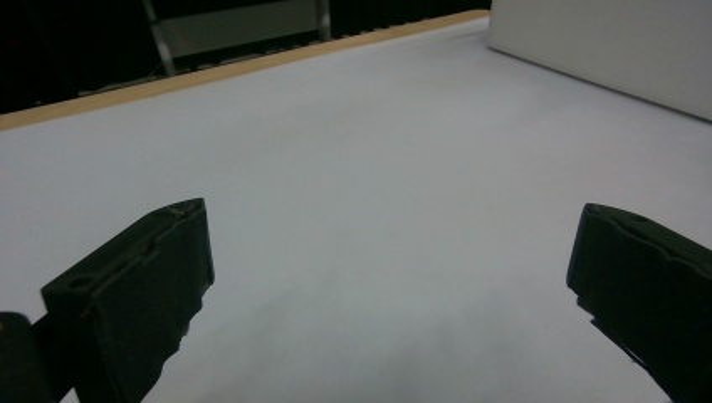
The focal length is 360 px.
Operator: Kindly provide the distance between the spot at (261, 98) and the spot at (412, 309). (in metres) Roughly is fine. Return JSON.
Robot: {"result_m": 0.26}
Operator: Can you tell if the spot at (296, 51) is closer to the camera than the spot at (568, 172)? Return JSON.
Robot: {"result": false}
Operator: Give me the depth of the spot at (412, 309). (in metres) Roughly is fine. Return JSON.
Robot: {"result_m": 0.17}
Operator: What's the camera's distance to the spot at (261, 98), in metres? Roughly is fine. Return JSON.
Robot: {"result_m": 0.35}
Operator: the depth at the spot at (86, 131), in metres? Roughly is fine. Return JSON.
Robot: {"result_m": 0.30}
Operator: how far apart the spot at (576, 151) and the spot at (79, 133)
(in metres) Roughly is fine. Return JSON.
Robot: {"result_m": 0.40}
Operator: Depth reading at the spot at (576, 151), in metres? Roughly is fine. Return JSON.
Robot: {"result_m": 0.28}
